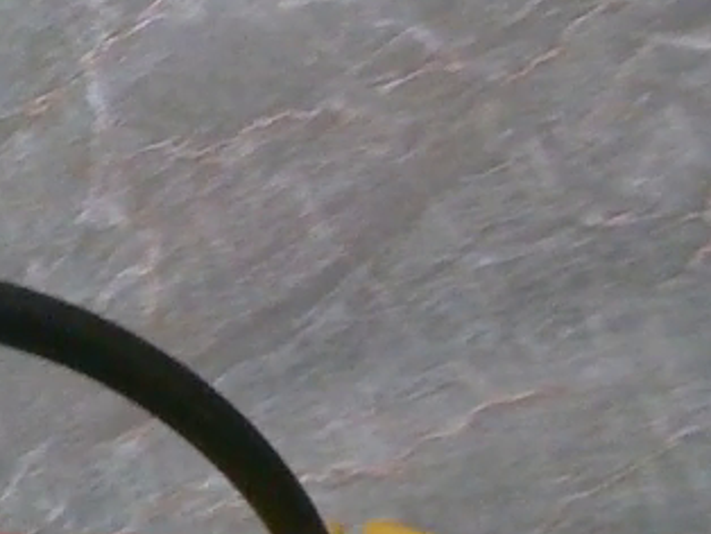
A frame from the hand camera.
**Do you think the spot at (193, 471) or the spot at (166, 10) is closer to the camera?**
spot at (193, 471)

**Do you think the spot at (383, 345) or the spot at (198, 252) is closer to the camera?**
spot at (383, 345)

**Are the camera and the spot at (152, 245) separated by more than 0.3 m? (yes/no)**
no

**What is the Euclidean distance between the spot at (347, 231) and the spot at (152, 245)? In meters, please. Just the number.**
0.046

**Tell me the distance from the camera to the spot at (347, 231). In meters, please. Just the number.**
0.157

**Find the distance between the spot at (361, 143) and the camera. In meters, please. Just the number.**
0.162

